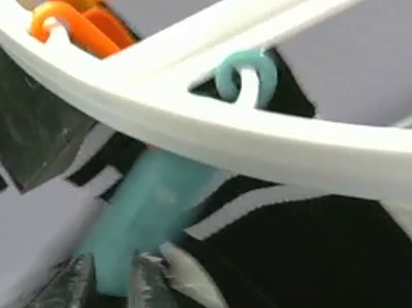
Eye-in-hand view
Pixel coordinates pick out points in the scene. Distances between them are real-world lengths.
the point at (339, 133) to the point at (390, 32) straight line - 588 millimeters
the point at (321, 35) depth from viewpoint - 652 millimeters
the point at (404, 100) or the point at (339, 133) farther away - the point at (404, 100)
range to the point at (189, 7) - 599 millimeters
